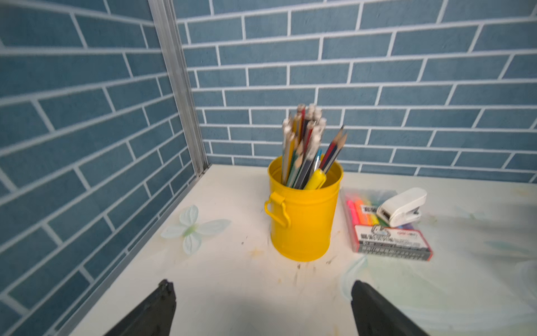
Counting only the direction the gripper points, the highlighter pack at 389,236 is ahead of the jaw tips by 14.1 cm.
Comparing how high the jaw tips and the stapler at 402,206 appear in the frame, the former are lower.
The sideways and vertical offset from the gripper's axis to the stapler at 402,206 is 20.0 cm right and 6.6 cm down.
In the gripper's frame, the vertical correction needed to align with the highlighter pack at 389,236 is 10.1 cm down.
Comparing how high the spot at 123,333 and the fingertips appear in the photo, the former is lower.
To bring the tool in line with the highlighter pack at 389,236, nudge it right.
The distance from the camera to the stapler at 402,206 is 26.9 cm.
